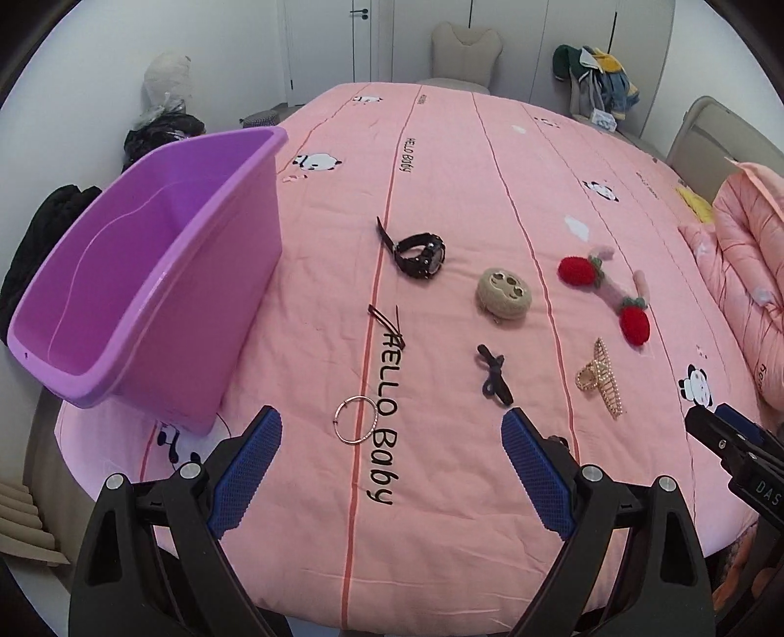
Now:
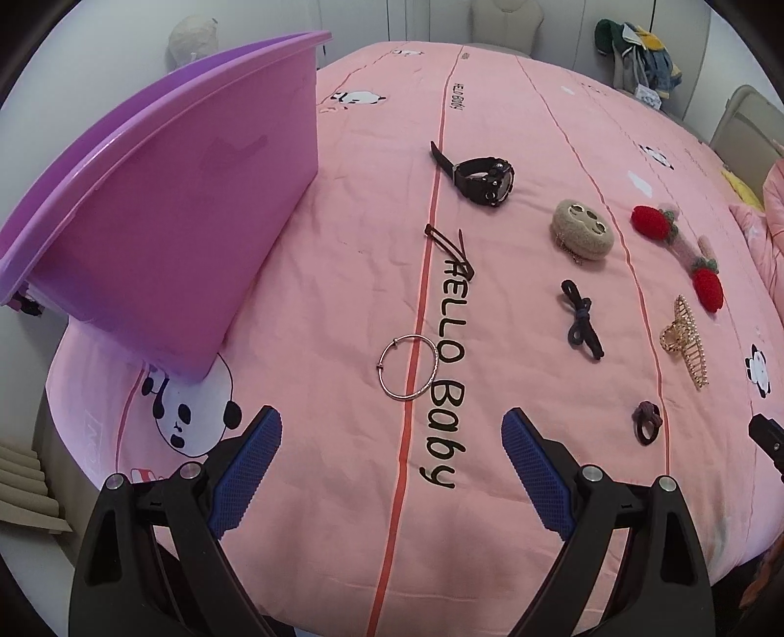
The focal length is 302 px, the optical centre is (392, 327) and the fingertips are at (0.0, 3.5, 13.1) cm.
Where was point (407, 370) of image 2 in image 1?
[355, 423]
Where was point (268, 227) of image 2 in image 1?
[245, 313]
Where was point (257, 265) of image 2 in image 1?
[240, 343]
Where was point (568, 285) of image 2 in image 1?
[483, 349]
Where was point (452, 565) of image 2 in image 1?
[396, 559]
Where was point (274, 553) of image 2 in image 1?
[269, 556]
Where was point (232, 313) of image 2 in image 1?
[225, 382]
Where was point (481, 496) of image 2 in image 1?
[412, 510]
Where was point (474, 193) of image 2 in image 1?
[410, 270]
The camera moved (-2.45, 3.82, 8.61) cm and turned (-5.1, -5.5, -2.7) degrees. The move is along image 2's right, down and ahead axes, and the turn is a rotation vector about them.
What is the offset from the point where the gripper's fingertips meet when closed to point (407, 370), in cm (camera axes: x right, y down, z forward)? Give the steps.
Same point in image 1: (355, 423)
Lens distortion: too large to triangulate
Estimated depth ≈ 22.3 cm
Right of the camera = (x - centre x) * depth / focal length = (407 - 392) * 22.3 / 302 = 1.1 cm
Down from the camera = (y - centre y) * depth / focal length = (370 - 327) * 22.3 / 302 = 3.2 cm
Offset = (right, down, depth) - fingertips = (1.1, 3.2, 22.3) - (0.0, 3.5, 13.1) = (1.1, -0.3, 9.2) cm
Is that point where the fingertips would close? no
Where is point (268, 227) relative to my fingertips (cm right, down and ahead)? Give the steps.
Same point in image 1: (245, 313)
Lens distortion: too large to triangulate
Estimated depth ≈ 25.0 cm
Right of the camera ≈ -11.5 cm
Down from the camera ≈ -9.2 cm
Offset = (right, down, depth) - fingertips = (-11.5, -9.2, 25.0) - (0.0, 3.5, 13.1) = (-11.5, -12.7, 11.9) cm
Is that point where the fingertips would close? no
